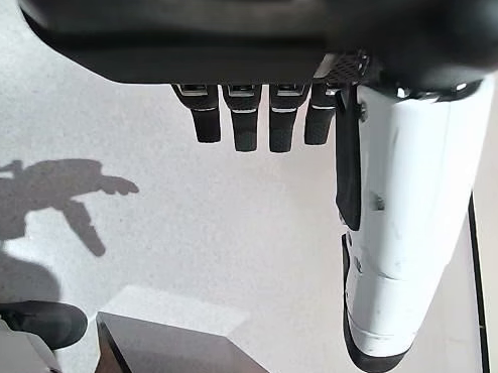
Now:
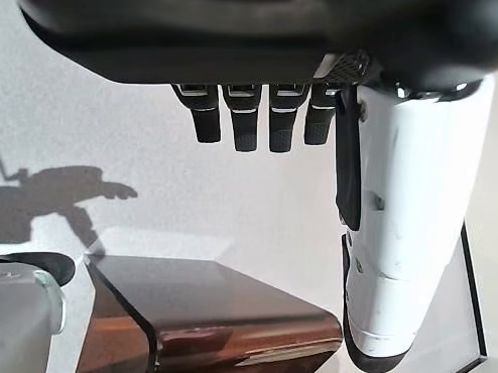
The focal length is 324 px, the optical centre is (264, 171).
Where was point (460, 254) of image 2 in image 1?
[477, 361]
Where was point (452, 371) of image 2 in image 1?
out of view
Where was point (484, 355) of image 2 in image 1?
out of view
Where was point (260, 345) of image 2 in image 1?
out of view
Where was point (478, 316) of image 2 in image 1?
out of view
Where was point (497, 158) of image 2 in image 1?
out of view
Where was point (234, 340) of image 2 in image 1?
out of view
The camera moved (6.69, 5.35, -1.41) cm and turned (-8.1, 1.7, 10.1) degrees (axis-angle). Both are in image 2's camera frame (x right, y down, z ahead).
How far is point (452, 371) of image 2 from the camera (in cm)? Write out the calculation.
Same point in image 1: out of view, so can't triangulate
Estimated depth ≈ 135.5 cm
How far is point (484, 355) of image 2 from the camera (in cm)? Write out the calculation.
Same point in image 1: out of view, so can't triangulate
Estimated depth ≈ 150.5 cm
